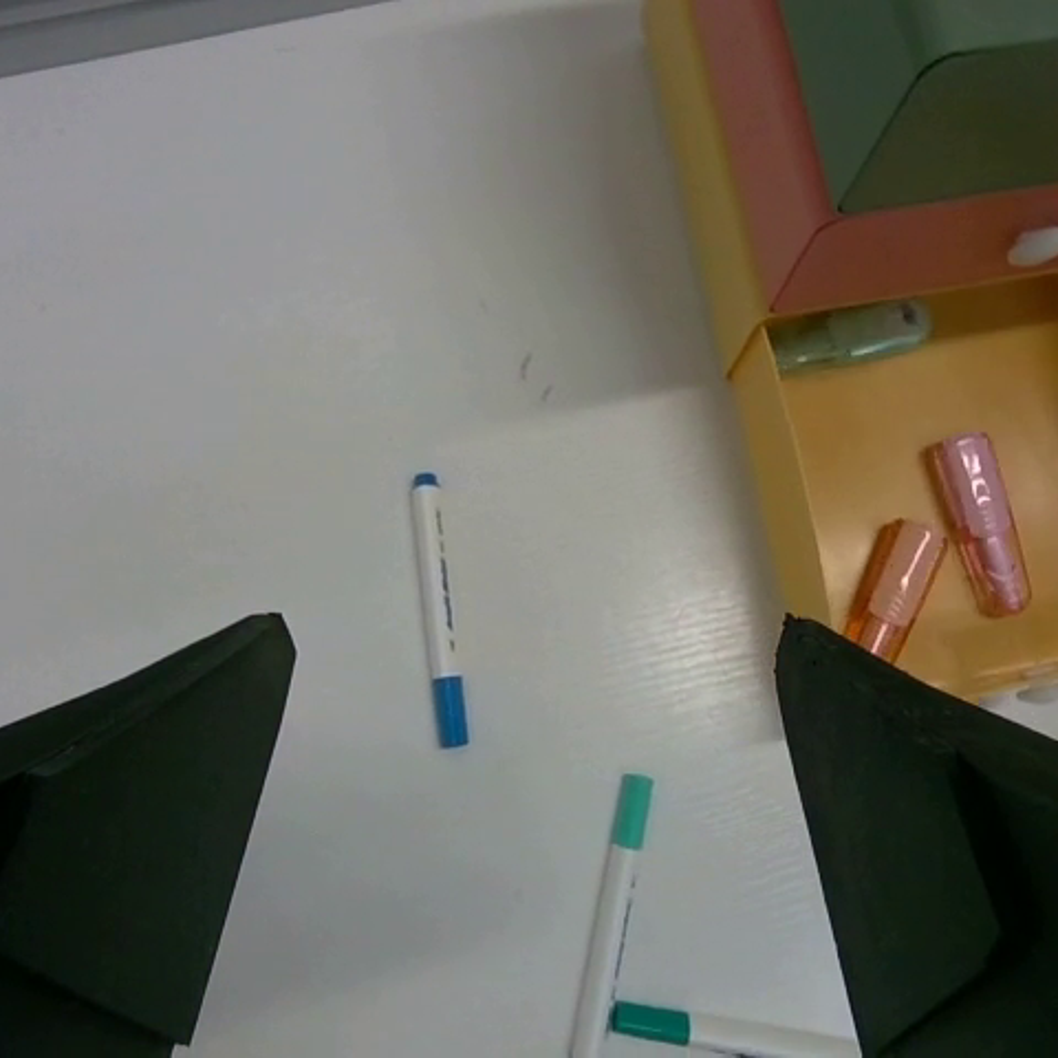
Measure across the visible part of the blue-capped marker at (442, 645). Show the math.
True span ≈ 12.1 cm
Edge pixels: (422, 475), (454, 746)
Span in pixels = sqrt((454 - 422)^2 + (746 - 475)^2) = 273 px
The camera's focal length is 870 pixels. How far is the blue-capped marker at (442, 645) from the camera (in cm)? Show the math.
Depth = focal length * true span / span in pixels = 870 * 12.1 / 273 = 38.6 cm
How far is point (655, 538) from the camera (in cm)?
39.8
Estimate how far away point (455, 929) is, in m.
0.362
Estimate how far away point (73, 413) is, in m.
0.400
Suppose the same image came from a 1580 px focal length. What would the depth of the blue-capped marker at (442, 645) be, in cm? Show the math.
Depth = focal length * true span / span in pixels = 1580 * 12.1 / 273 = 70.0 cm
